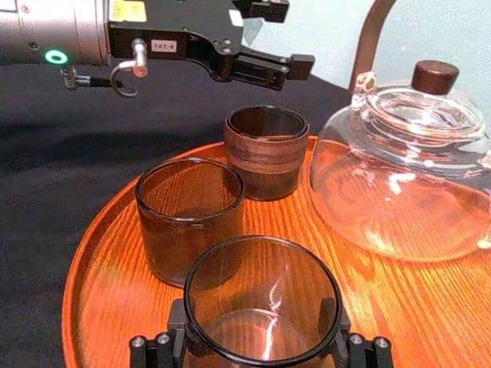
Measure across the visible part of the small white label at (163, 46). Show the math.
Real size ≈ 1.9 cm
Edges: (150, 46), (177, 46)
Apparent size = 177 − 150 = 27 px
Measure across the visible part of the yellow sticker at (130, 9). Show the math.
Real size ≈ 2.5 cm
Edges: (109, 9), (145, 10)
Apparent size = √((145 − 109)² + (10 − 9)²) = 36 px
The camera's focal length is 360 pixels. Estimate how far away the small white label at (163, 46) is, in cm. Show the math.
Distance = focal length × real size ÷ apparent size = 360 × 1.9 ÷ 27 = 25.3 cm
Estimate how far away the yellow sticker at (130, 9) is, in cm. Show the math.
Distance = focal length × real size ÷ apparent size = 360 × 2.5 ÷ 36 = 25.0 cm
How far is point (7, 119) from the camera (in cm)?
42.7
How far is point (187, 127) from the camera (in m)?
0.425
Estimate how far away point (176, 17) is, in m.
0.267
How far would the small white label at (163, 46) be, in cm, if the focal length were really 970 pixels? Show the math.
Distance = focal length × real size ÷ apparent size = 970 × 1.9 ÷ 27 = 68.3 cm
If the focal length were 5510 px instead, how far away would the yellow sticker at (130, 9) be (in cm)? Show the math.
Distance = focal length × real size ÷ apparent size = 5510 × 2.5 ÷ 36 = 382.6 cm
